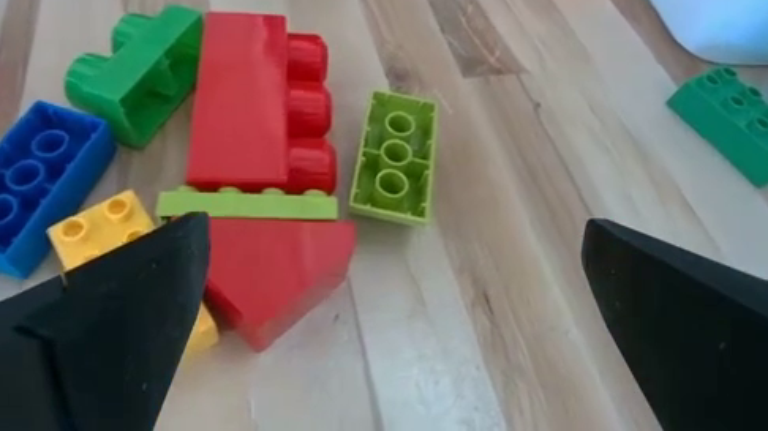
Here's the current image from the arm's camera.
<question>Going sideways, which direction moves the gripper away from the big red brick at (x=259, y=100): right or left?</question>
<answer>right</answer>
<question>In the camera view, which way is the big red brick at (x=259, y=100) from the blue brick at (x=16, y=185): left or right?</question>
<answer>right</answer>
<question>In this view, is the yellow brick at (x=103, y=229) located to the left of the fingertips?</question>
<answer>Yes.</answer>
<question>Given the fingertips' 200mm straight-line range, does the lime brick at (x=395, y=155) lie in range?</question>
<answer>Yes.</answer>
<question>Direction in the image for moving the big red brick at (x=259, y=100) to the yellow brick at (x=103, y=229)? Answer up or down.</question>
<answer>down</answer>
<question>Which way in the image, up or down, should the robot move the blue brick at (x=16, y=185) to put it at the big red brick at (x=259, y=100)?</question>
<answer>up</answer>
